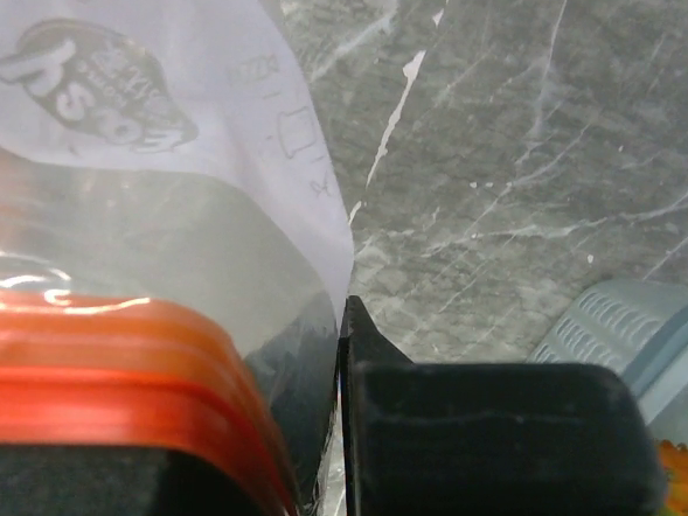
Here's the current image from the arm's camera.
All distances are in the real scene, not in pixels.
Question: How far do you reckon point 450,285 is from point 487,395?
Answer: 30.1 centimetres

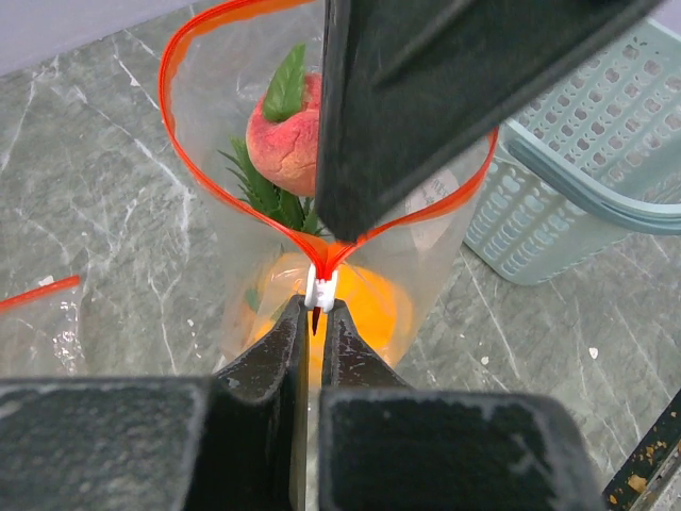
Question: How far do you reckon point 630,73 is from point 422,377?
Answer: 32.4 centimetres

